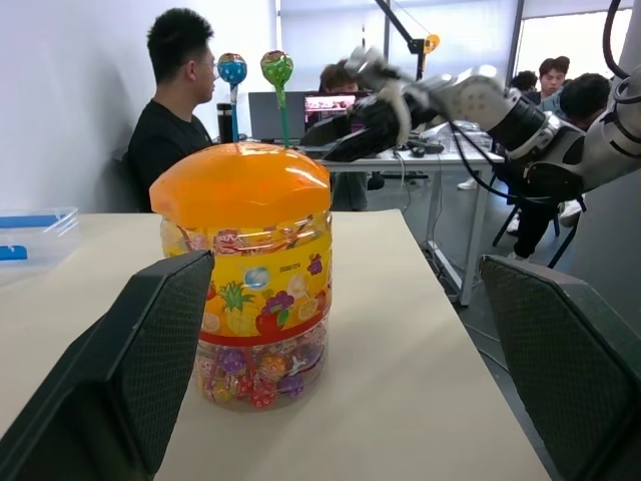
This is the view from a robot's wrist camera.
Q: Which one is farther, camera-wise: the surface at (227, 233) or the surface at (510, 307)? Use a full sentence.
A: Between the surface at (227, 233) and the surface at (510, 307), the more distant from the lens is the surface at (227, 233).
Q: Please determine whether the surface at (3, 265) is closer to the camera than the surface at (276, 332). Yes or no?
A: no
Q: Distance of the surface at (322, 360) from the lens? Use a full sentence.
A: Measured from the camera, the surface at (322, 360) is 38.1 cm away.
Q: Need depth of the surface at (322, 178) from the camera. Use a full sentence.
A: The surface at (322, 178) lies at roughly 31.4 cm from the camera.
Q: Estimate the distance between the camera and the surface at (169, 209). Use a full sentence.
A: The z-distance from the camera to the surface at (169, 209) is 29.4 cm.
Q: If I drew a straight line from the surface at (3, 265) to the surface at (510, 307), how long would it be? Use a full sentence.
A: The 3D distance between the surface at (3, 265) and the surface at (510, 307) comes to 74.9 cm.
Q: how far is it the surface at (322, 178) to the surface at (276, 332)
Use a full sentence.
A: The Euclidean distance from the surface at (322, 178) to the surface at (276, 332) measures 12.9 cm.
